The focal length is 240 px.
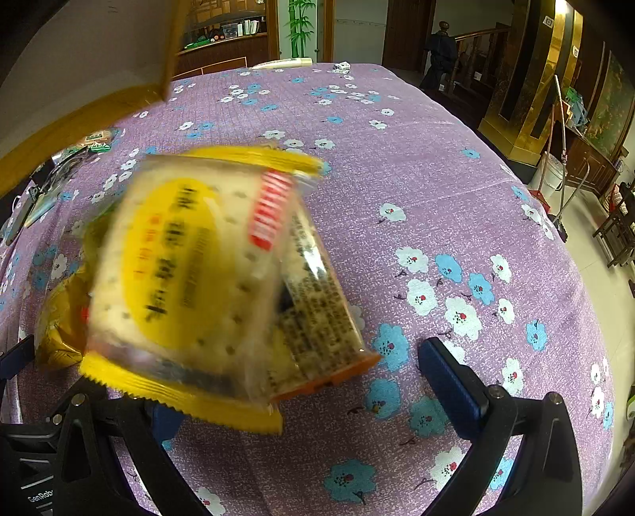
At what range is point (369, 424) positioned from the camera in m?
0.090

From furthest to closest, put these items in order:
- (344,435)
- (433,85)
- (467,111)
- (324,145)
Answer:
(433,85)
(467,111)
(324,145)
(344,435)

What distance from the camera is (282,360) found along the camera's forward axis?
87mm

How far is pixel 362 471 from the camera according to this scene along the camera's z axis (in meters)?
0.077

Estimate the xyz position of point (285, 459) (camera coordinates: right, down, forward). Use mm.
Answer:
(-13, 83, 81)

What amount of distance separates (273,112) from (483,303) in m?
0.295

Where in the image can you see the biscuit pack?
[191,278]

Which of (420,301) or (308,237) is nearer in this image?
(308,237)

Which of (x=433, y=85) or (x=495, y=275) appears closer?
(x=495, y=275)

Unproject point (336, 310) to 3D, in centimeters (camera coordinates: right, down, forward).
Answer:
(0.8, 1.7, 9.5)

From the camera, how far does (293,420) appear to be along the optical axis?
0.300 ft

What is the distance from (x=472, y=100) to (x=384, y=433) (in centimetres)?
311.2

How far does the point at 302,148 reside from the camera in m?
0.204

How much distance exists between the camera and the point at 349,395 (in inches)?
3.84

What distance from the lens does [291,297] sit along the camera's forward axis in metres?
0.092

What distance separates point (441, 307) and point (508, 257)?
79 millimetres

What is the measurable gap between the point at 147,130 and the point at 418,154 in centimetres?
37.0

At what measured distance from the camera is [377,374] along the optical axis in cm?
10.2
